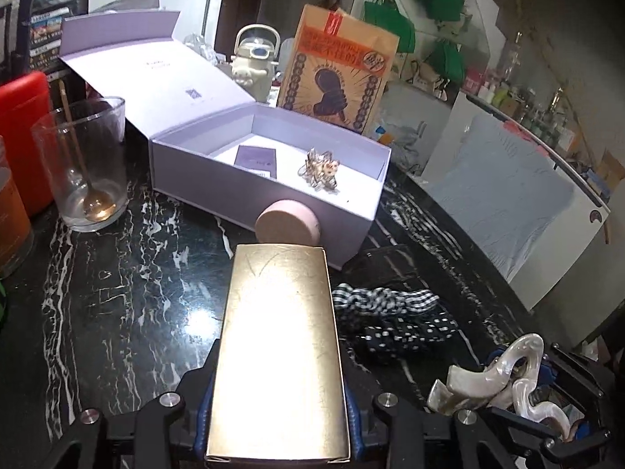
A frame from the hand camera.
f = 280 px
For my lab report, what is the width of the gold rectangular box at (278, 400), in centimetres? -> I'd put it at 4.3 centimetres.
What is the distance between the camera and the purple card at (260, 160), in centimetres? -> Roughly 30.7 centimetres.
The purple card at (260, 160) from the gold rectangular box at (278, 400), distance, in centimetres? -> Around 28.7 centimetres, point to point.
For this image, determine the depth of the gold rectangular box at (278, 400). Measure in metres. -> Around 0.081 metres.
